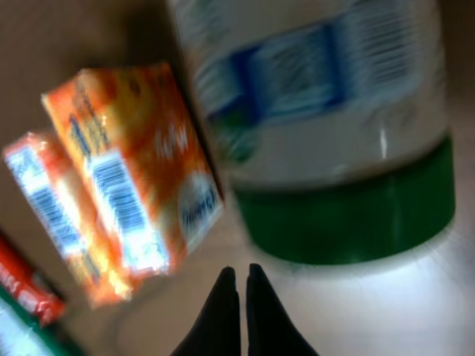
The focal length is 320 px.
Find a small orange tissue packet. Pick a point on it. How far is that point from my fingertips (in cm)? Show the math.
Where the fingertips would meet: pixel (234, 294), depth ≈ 9.5 cm
Small orange tissue packet: pixel (116, 109), depth ≈ 10.5 cm
Ahead = object depth - fingertip depth = 10.5 - 9.5 = 1.0 cm
Right of the fingertips ≈ -3.9 cm
Down from the fingertips ≈ -5.7 cm
Total distance = sqrt(ahead^2 + right^2 + down^2) = sqrt(1.0^2 + (-3.9)^2 + (-5.7)^2) = 7.0 cm
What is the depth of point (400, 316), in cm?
15.3
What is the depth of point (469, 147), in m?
0.119
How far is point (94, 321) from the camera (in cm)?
23.1
